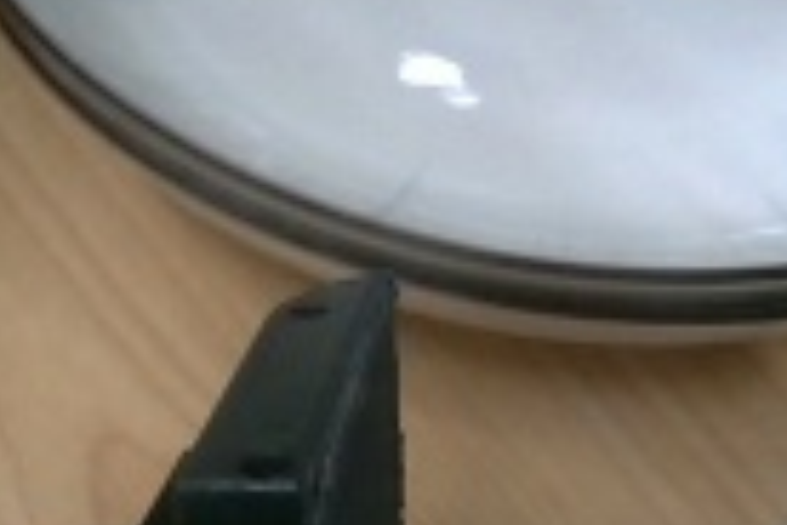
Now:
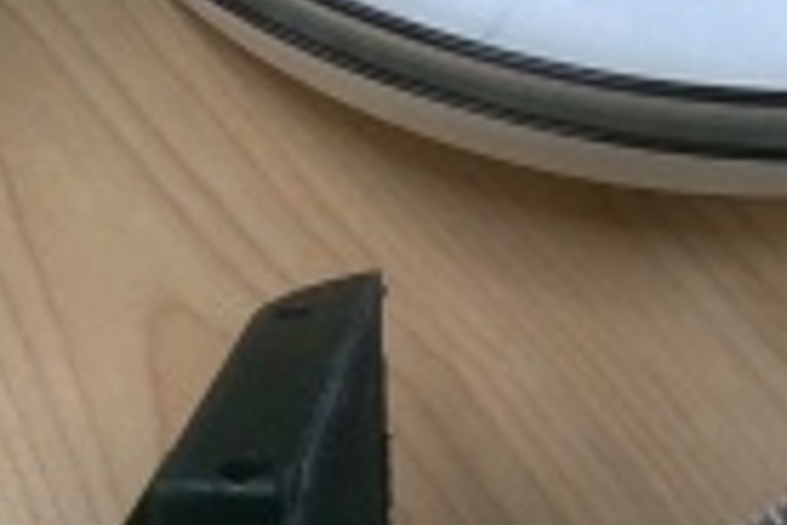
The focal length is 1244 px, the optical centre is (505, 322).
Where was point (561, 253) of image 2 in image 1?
[472, 385]
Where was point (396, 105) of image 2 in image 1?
[318, 266]
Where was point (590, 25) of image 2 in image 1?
[499, 175]
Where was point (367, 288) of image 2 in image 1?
on the gripper
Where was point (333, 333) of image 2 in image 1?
on the gripper
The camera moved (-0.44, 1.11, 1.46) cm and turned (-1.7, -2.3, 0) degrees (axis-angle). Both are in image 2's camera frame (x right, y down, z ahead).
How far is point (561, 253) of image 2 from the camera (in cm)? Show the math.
Same point in image 1: (472, 385)
Lens distortion: small
Corrected for the turn = (472, 385) rotated by (1.7, 2.3, 0) degrees = (522, 348)
Shift in y = 348 - 253 = 95 px
Pixels from centre = 348 - 322 = 26 px
Depth = (focal length * move down - pixels from centre * move ahead) / shift = (1244 * 1.11 - 26 * 1.46) / 95 = (1380.84 - 37.96) / 95 = 1342.88 / 95 = 14.1 cm
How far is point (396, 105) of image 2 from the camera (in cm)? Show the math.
Same point in image 1: (318, 266)
Lens distortion: small
Corrected for the turn = (318, 266) rotated by (1.7, 2.3, 0) degrees = (369, 229)
Shift in y = 229 - 105 = 124 px
Pixels from centre = 229 - 322 = -93 px
Depth = (focal length * move down - pixels from centre * move ahead) / shift = (1244 * 1.11 - (-93) * 1.46) / 124 = (1380.84 - (-135.78)) / 124 = 1516.62 / 124 = 12.2 cm
